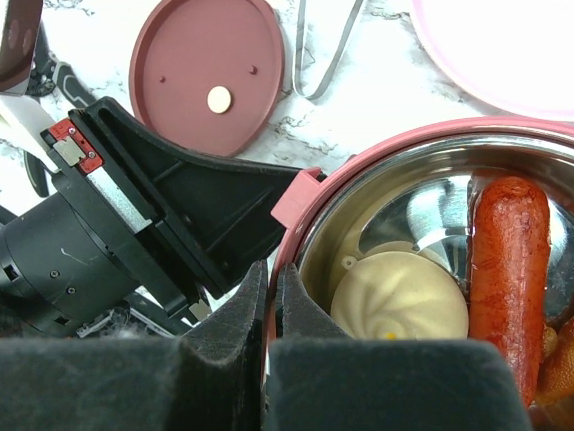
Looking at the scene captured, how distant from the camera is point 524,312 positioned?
0.481ft

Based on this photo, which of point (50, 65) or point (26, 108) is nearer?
point (26, 108)

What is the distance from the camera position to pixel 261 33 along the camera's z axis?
299 millimetres

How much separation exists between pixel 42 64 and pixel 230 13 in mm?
209

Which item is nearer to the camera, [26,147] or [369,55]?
[26,147]

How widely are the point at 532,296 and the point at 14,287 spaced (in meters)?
0.201

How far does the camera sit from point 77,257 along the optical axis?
0.157 m

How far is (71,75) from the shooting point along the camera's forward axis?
0.377 meters

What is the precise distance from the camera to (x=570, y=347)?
15.2 centimetres

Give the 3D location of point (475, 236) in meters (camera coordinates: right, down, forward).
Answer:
(0.076, 0.008, 0.155)

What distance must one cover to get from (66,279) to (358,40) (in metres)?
0.241

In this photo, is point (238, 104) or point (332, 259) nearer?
point (332, 259)

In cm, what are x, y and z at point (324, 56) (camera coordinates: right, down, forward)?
(2.8, -11.8, 29.2)

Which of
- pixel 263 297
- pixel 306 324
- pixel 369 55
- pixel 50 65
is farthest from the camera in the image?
pixel 50 65

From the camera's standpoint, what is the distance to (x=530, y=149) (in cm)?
12.6

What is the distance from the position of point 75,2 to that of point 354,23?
0.886 feet

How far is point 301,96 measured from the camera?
0.298 meters

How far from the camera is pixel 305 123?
0.990 ft

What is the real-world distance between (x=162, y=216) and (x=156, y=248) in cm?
1.4

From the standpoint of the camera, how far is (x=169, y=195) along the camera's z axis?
177 mm

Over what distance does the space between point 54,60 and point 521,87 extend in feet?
1.328

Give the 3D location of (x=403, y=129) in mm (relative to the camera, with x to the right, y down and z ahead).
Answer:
(82, -61, 276)

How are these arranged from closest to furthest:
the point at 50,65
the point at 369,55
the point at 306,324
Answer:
the point at 306,324 < the point at 369,55 < the point at 50,65
